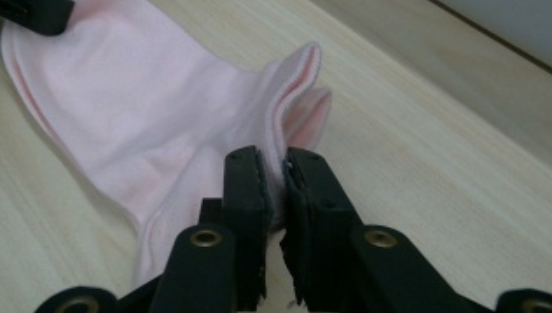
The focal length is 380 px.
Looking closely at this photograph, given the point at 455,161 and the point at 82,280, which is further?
the point at 455,161

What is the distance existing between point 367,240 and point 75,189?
0.464 ft

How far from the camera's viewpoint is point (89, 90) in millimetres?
178

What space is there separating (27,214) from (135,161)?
54 mm

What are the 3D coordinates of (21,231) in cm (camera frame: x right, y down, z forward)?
(-11.1, 3.3, 15.5)

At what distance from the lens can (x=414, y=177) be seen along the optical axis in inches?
6.64

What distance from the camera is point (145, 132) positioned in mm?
169

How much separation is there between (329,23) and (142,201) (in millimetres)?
131

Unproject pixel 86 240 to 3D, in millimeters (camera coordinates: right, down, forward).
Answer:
(-80, 36, 154)

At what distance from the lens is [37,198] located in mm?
161

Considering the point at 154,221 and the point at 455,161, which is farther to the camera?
the point at 455,161

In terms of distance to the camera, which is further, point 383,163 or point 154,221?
point 383,163

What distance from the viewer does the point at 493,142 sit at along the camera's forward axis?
0.18 metres

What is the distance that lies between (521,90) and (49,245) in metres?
0.22

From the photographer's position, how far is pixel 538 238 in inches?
6.27

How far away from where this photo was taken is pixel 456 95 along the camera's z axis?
0.19 m

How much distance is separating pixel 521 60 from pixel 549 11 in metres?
0.03

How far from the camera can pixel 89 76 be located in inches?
7.11

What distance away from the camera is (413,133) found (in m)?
0.18

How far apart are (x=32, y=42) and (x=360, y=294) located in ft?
0.66

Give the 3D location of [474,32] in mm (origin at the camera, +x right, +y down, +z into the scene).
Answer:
(99, -63, 201)
